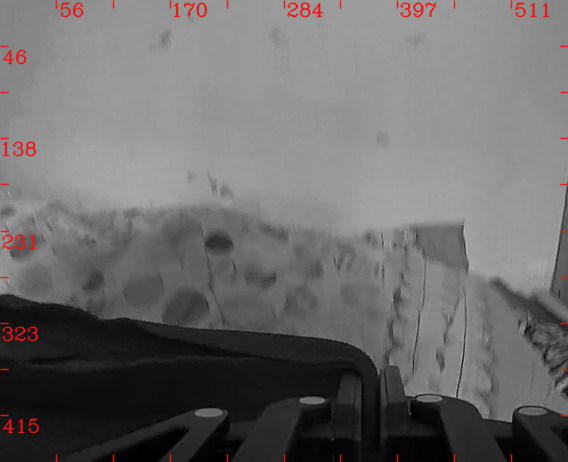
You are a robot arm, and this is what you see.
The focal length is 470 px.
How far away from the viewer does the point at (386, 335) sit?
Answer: 1.8 ft
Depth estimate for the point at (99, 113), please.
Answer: 5.3 ft
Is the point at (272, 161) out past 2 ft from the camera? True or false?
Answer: True
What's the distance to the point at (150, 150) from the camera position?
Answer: 5.2 ft
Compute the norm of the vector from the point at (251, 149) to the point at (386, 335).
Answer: 3.5 ft
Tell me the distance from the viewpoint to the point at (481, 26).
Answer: 4.3 ft
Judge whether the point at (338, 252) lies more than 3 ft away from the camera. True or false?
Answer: False
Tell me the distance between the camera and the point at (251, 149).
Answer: 5.0 ft
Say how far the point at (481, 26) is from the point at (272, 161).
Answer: 2.6 ft
